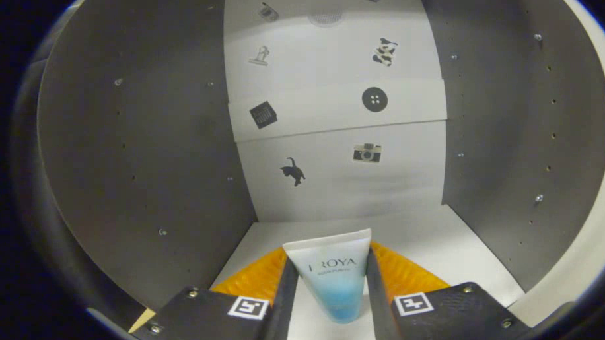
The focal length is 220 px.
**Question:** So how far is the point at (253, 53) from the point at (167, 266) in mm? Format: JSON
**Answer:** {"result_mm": 367}

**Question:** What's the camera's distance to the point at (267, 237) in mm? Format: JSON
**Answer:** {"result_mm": 339}

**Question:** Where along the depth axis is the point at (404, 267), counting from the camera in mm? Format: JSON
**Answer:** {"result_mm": 94}

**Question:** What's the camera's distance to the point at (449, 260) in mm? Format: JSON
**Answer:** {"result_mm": 183}

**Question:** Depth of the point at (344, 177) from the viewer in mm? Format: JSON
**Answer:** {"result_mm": 346}

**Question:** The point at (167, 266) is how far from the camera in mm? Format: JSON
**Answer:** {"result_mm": 172}

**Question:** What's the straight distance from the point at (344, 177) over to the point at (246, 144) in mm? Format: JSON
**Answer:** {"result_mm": 175}

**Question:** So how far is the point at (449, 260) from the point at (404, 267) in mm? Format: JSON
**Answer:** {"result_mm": 154}

